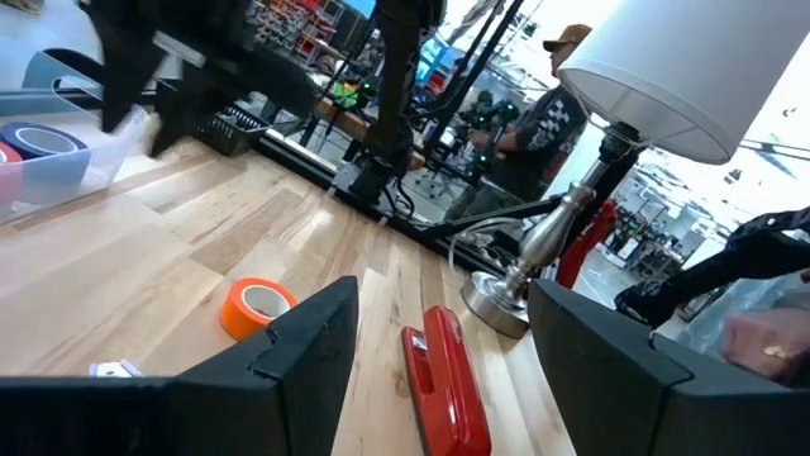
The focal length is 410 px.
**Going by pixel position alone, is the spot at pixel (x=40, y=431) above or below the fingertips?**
below

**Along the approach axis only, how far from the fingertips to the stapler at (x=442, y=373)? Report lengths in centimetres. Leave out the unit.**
21.7

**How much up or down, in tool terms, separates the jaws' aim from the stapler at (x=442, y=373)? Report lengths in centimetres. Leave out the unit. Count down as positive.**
19.9

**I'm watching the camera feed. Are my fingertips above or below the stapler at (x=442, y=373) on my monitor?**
above

